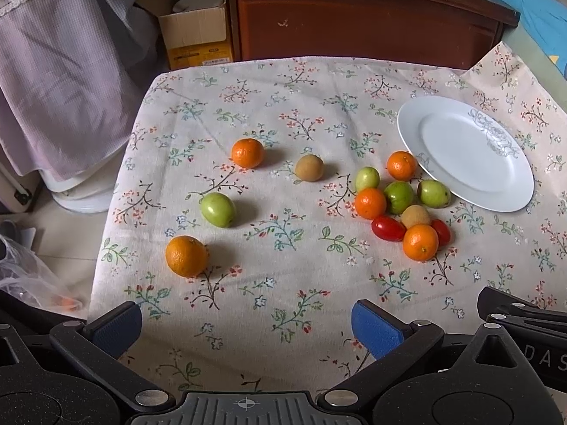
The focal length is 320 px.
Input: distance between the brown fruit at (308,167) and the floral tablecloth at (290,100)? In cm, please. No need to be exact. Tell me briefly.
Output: About 14 centimetres, straight-line.
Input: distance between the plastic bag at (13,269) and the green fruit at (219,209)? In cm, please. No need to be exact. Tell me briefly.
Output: About 47 centimetres, straight-line.
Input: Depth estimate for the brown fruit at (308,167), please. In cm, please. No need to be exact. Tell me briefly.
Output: It's 31 centimetres away.
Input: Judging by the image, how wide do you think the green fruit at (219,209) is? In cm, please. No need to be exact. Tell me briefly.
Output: Roughly 4 centimetres.
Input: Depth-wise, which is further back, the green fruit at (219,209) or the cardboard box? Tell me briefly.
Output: The cardboard box, it's more distant.
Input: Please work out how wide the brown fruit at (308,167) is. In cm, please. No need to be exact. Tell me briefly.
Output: Just about 3 centimetres.
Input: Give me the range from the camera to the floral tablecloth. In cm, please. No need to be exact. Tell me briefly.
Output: Looks like 40 centimetres.
